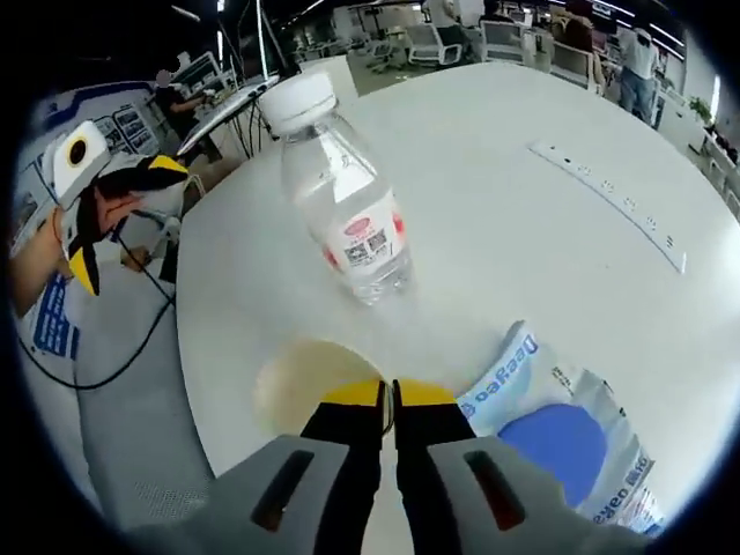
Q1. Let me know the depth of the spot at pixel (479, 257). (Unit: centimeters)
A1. approximately 20.8 cm

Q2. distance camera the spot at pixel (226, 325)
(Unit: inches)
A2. approximately 9.3 in

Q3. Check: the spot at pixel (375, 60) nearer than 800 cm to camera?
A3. yes

